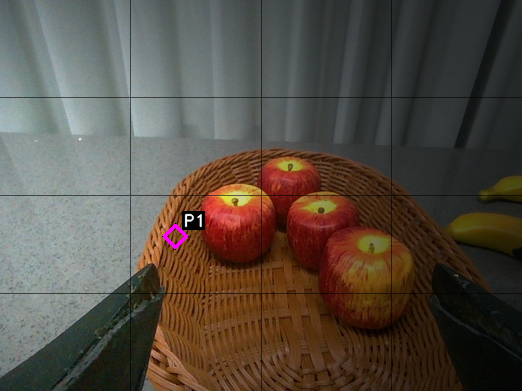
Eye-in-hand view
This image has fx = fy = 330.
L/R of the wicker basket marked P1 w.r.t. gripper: left
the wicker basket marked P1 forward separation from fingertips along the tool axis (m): 0.15
